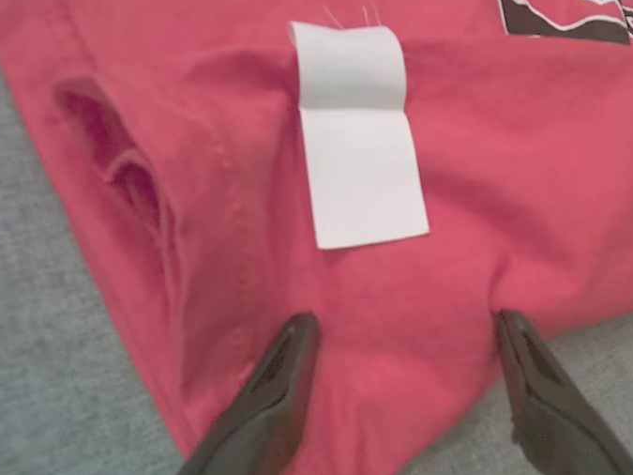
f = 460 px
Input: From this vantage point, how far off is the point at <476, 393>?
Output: 0.101 m from the camera.
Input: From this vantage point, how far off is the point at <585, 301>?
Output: 0.107 m from the camera.
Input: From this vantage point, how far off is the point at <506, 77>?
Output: 0.127 m from the camera.
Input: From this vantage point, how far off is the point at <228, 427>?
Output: 0.075 m from the camera.
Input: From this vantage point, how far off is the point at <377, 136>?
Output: 0.115 m from the camera.
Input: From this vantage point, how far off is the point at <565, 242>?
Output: 0.107 m from the camera.
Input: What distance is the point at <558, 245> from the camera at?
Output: Looks like 0.107 m.
